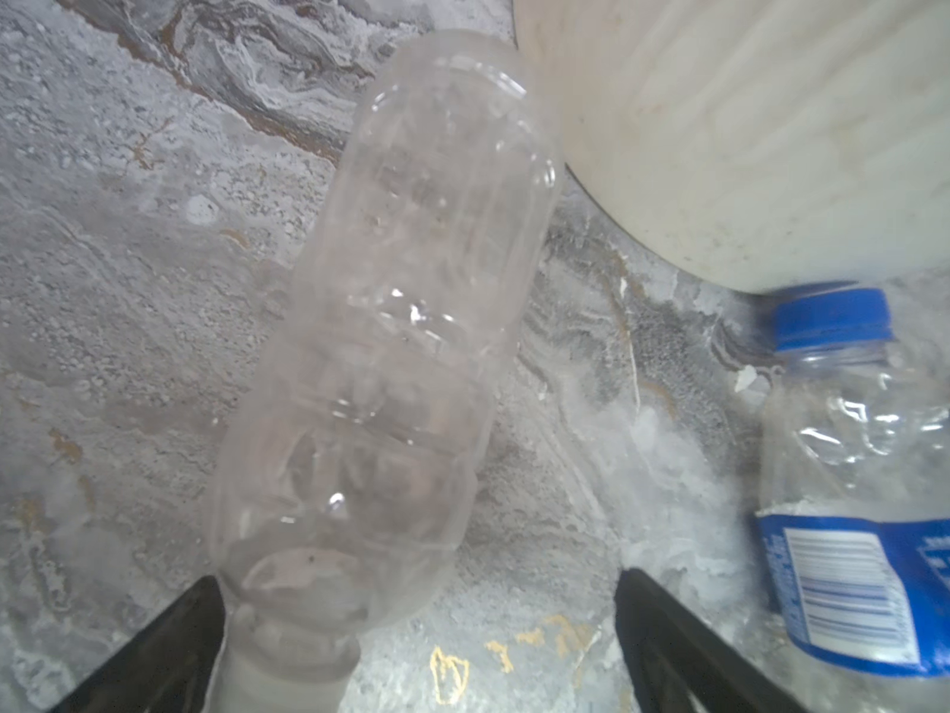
the blue-capped bottle at (879, 498) offset from the gripper tips along pointing direction	0.036 meters
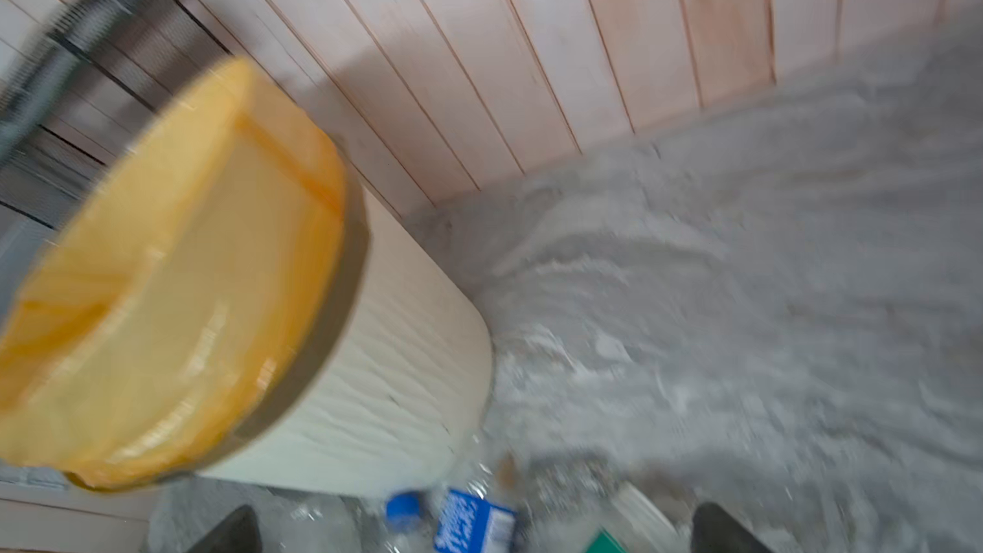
the yellow-lined bin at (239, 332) offset from the gripper tips along pointing direction	0.123 meters
